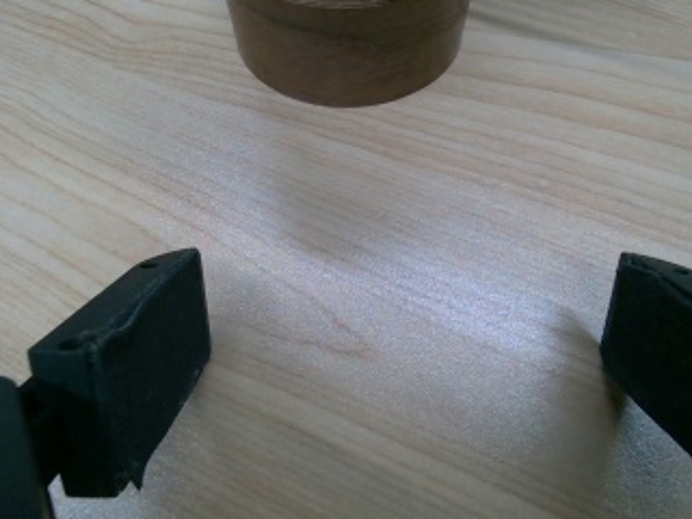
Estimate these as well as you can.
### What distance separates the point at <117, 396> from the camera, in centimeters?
Estimated at 6.3 centimeters.

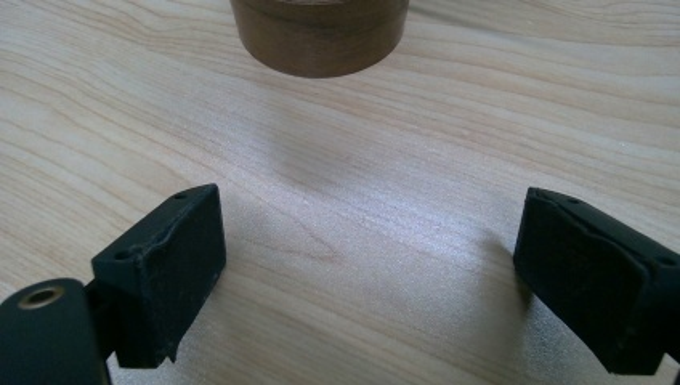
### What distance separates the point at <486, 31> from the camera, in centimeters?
Estimated at 14.3 centimeters.

